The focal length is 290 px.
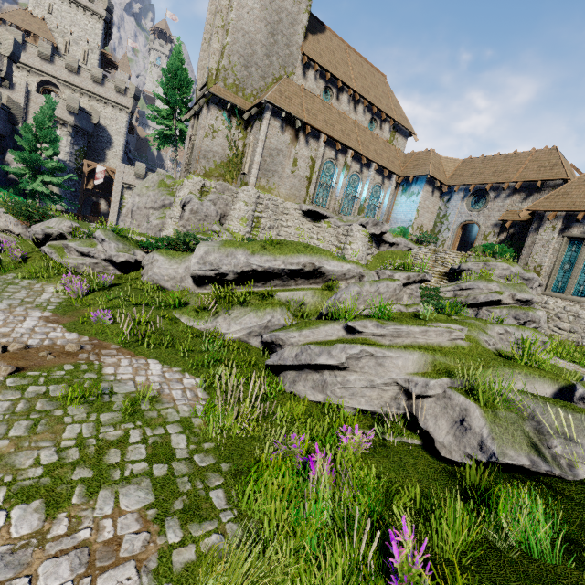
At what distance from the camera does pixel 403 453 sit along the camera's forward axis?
5.69 meters

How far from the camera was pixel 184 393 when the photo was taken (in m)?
6.41

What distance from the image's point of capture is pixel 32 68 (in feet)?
132

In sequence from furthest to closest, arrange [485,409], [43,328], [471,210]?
[471,210]
[43,328]
[485,409]

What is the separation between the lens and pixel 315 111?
75.0 ft

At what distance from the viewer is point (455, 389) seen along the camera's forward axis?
225 inches

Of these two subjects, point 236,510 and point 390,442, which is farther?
point 390,442

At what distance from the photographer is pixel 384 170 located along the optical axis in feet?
88.9

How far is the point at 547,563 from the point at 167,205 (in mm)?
26622

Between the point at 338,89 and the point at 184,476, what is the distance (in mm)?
30827

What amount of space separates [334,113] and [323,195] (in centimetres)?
695

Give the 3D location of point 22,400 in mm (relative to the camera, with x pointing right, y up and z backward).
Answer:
(-4646, -1863, -5031)

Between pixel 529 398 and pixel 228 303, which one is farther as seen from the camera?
pixel 228 303

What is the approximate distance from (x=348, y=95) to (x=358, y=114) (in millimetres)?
1927

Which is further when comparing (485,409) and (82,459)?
(485,409)

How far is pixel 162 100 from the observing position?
1139 inches

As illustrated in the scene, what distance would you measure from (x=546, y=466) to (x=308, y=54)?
29.2 m

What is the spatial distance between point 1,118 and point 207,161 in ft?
68.2

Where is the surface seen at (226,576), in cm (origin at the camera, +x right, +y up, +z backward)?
(-62, -268, -276)

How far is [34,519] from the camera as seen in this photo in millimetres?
3266

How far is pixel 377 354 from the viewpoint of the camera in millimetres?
6449

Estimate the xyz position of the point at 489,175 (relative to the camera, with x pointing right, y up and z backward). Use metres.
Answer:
(16.75, 9.99, -24.88)

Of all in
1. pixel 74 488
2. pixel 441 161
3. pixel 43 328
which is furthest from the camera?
pixel 441 161
